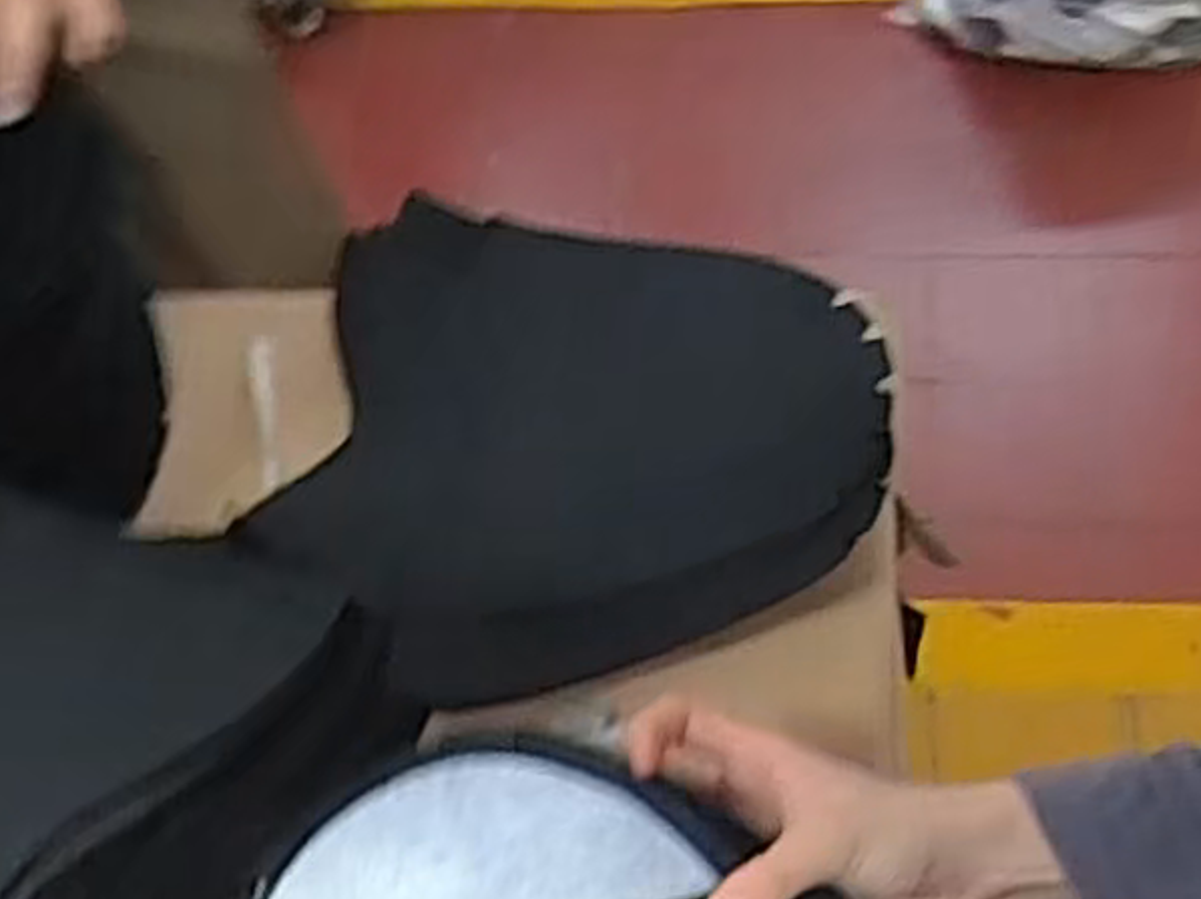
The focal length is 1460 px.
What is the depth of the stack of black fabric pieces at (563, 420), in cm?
66.8
